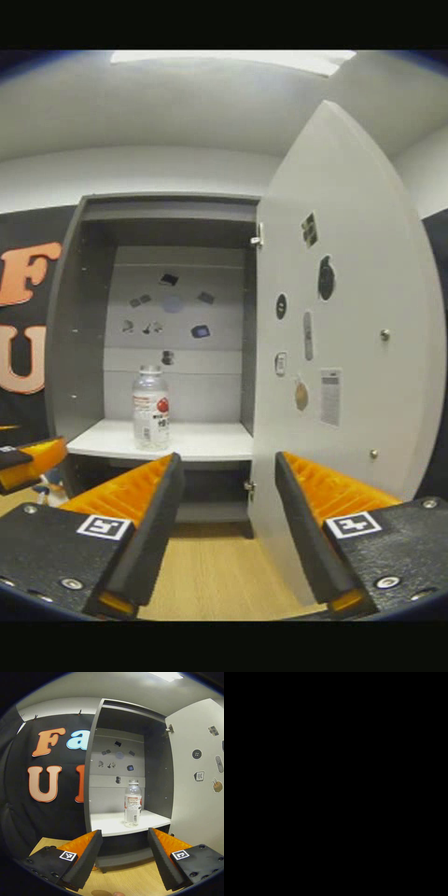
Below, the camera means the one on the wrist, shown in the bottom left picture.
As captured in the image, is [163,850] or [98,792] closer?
[163,850]

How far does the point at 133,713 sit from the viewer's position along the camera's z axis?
14.53 inches

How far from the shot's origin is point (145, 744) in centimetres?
63.3

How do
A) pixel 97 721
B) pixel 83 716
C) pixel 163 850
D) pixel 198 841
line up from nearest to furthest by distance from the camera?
pixel 163 850
pixel 198 841
pixel 97 721
pixel 83 716

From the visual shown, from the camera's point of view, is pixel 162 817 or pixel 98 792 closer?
pixel 162 817

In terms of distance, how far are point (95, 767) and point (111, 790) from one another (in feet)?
0.576

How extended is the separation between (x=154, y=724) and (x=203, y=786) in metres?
0.458

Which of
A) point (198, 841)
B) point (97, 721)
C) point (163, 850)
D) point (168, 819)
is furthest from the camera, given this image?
point (97, 721)

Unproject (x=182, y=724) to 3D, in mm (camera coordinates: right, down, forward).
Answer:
(300, -308, 284)

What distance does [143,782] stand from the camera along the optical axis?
626 millimetres

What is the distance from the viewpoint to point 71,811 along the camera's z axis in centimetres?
67.8

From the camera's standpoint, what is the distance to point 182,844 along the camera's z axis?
0.072 metres

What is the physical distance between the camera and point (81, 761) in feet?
2.365

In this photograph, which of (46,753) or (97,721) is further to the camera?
(46,753)

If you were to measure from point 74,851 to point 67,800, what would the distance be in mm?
664

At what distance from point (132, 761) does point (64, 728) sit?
0.733m

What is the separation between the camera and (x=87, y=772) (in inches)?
10.69

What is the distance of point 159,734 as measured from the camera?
0.466 meters

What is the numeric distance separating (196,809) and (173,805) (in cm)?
11.9

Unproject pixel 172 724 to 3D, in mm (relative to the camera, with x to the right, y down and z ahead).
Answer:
(287, -342, 348)

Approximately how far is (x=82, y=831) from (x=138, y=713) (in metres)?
0.962

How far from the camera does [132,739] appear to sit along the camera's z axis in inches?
25.29

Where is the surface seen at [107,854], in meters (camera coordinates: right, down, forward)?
(-0.036, 0.397, 0.380)
